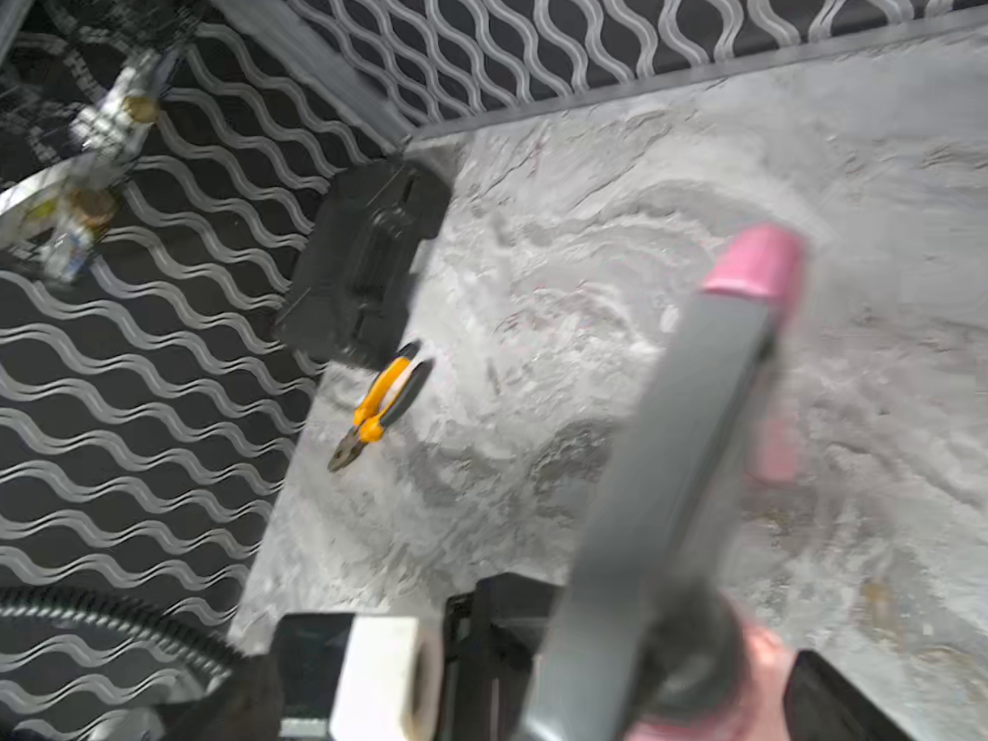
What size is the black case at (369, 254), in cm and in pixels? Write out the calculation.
Physical size ~ 23.7 cm
Edge pixels: (324, 360), (409, 161)
Size in the image = sqrt((409 - 324)**2 + (360 - 161)**2) = 216 px
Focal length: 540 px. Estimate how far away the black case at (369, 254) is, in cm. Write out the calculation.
Depth = focal length * physical size / size in the image = 540 * 23.7 / 216 = 59.2 cm
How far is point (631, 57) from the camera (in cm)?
55.6
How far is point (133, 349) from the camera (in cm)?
60.6
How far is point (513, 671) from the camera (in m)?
0.215
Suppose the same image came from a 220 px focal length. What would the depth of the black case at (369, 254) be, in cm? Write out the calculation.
Depth = focal length * physical size / size in the image = 220 * 23.7 / 216 = 24.1 cm
